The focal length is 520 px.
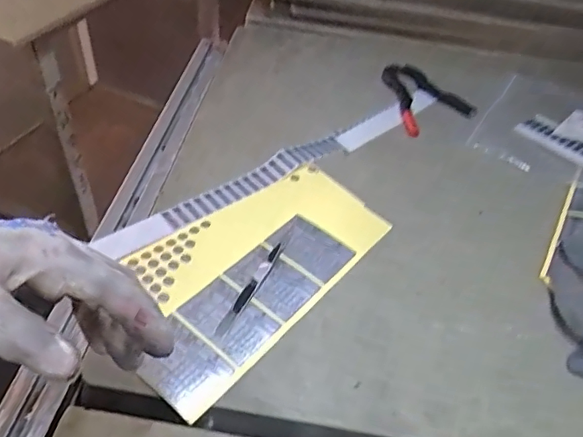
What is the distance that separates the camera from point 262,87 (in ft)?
2.33

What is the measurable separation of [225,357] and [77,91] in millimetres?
1419

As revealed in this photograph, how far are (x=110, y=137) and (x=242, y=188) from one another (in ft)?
3.89

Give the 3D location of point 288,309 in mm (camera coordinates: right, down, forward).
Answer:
(-3, 78, 451)

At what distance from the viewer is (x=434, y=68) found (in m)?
0.87

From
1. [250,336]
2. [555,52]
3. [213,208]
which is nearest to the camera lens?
[250,336]

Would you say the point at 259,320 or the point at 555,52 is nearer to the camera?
the point at 259,320

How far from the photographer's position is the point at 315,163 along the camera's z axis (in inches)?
23.48

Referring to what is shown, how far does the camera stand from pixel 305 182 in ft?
1.89

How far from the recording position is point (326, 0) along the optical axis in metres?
0.80

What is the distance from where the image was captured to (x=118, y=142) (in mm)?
1605

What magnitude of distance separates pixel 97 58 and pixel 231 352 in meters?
1.43

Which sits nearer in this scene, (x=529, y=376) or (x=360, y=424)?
(x=360, y=424)

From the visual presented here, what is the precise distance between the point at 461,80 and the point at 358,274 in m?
0.54

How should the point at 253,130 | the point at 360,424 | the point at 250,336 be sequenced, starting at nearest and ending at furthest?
1. the point at 360,424
2. the point at 250,336
3. the point at 253,130

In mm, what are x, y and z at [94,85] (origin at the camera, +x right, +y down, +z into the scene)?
(-613, -415, 1628)

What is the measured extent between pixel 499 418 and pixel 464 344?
0.217 feet

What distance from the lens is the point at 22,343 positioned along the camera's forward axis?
247 millimetres

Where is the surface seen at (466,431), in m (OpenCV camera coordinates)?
(0.131, 0.159, 0.392)

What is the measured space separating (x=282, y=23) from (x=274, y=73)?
0.518ft

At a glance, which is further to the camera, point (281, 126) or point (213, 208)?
point (281, 126)

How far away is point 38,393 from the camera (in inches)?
15.20

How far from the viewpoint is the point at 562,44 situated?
2.892ft
